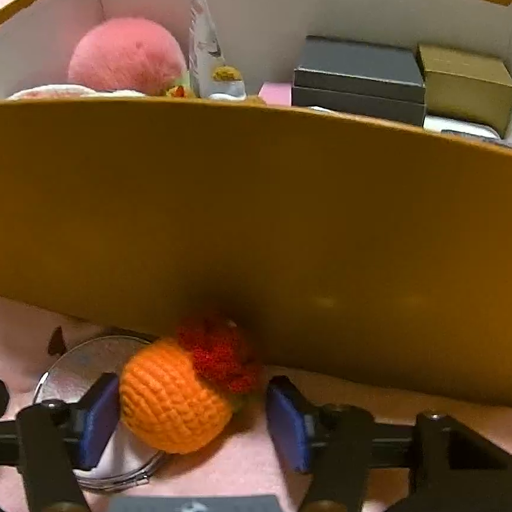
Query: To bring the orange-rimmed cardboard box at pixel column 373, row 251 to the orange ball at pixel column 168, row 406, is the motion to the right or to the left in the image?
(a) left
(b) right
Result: (a)
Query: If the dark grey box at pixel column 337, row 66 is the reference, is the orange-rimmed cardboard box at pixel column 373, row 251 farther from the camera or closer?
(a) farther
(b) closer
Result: (b)
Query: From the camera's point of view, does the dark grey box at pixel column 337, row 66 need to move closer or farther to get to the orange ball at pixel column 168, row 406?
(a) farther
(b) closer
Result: (b)
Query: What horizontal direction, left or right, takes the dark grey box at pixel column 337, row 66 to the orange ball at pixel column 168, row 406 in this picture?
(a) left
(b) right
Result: (a)
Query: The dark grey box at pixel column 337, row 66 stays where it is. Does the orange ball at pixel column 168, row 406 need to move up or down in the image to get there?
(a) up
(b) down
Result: (a)
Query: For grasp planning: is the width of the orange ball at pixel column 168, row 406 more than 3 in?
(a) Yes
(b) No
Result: (b)
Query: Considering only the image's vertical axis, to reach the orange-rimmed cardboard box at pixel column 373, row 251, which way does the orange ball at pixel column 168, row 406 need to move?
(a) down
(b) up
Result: (b)
